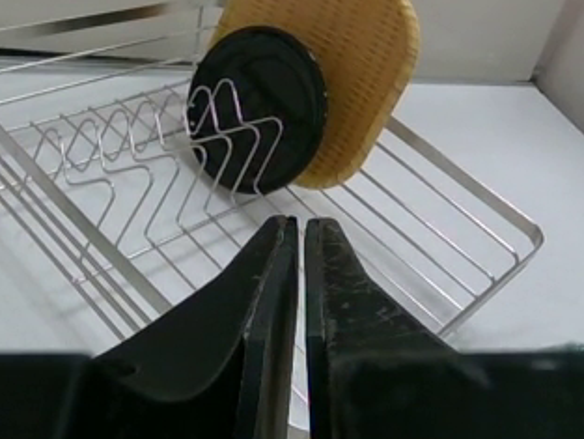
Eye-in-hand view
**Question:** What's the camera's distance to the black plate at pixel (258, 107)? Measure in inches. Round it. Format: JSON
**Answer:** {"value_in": 25}

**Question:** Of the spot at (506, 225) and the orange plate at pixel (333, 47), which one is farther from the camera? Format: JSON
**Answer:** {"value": "spot at (506, 225)"}

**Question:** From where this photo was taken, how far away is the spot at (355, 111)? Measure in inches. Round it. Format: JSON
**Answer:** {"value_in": 24}

